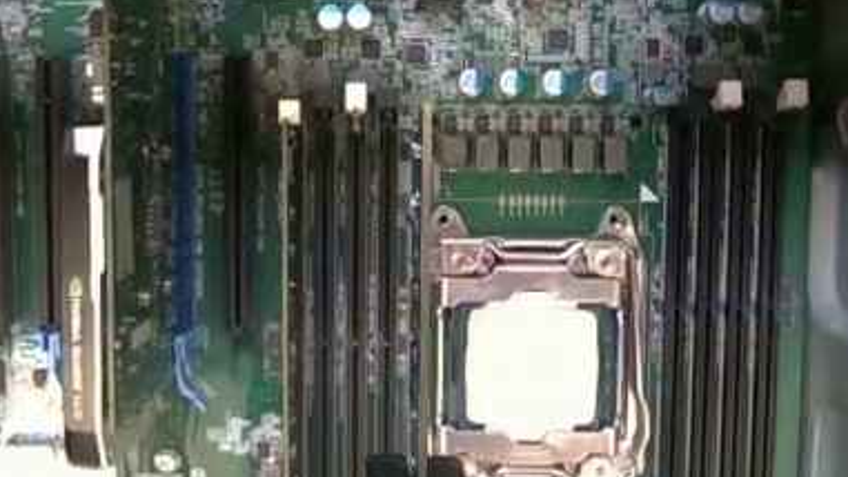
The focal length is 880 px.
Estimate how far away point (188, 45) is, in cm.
28.8
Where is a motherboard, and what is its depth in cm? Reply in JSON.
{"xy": [223, 215], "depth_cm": 29.1}
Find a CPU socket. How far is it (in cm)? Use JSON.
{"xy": [539, 319], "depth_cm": 28.3}
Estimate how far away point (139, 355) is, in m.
0.242
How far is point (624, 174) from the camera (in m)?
0.285
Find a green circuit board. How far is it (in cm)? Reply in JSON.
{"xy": [139, 3], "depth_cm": 23.9}
